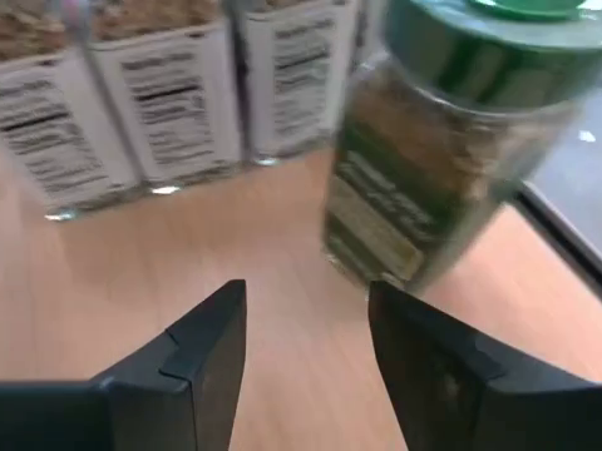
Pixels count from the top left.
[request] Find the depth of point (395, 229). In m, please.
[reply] 0.115
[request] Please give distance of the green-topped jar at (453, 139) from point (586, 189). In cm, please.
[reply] 139.2
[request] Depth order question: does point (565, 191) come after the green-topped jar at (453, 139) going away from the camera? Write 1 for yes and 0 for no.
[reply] 1
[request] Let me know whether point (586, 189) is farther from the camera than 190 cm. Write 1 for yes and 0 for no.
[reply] 0
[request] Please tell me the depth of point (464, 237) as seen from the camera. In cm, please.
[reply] 11.5
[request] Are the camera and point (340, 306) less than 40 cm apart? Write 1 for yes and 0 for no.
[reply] 1
